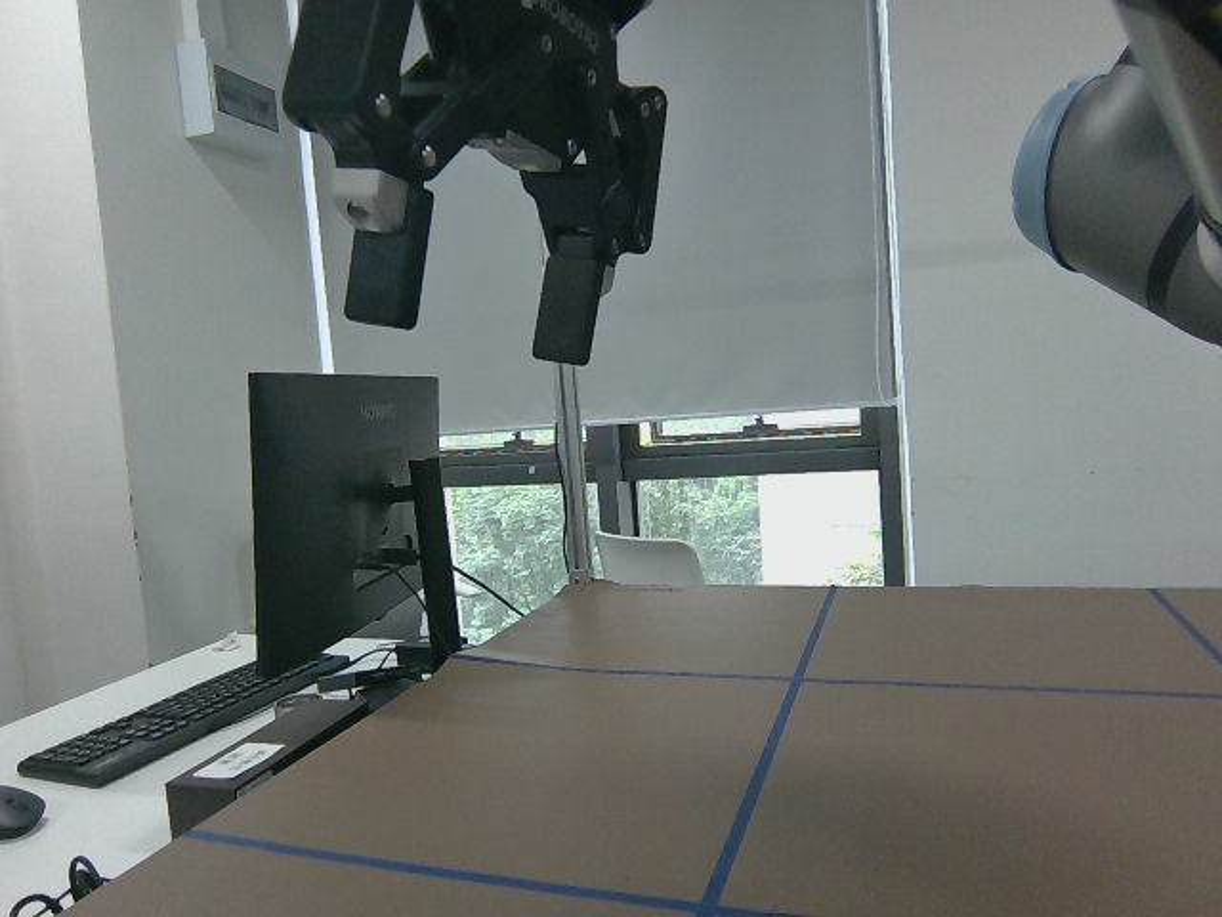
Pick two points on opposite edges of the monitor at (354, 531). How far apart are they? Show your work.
Physical size ≈ 31.2 cm
Opposite edges: (350, 376), (357, 630)
Size in pixels = √((357 − 350)² + (630 − 376)²) = 254 px
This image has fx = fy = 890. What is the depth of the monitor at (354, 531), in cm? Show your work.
Distance = focal length × physical size / size in pixels = 890 × 31.2 / 254 = 109.3 cm
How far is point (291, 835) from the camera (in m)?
0.640
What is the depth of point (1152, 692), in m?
0.796
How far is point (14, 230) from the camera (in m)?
2.063
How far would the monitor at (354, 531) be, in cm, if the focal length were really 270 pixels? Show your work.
Distance = focal length × physical size / size in pixels = 270 × 31.2 / 254 = 33.2 cm
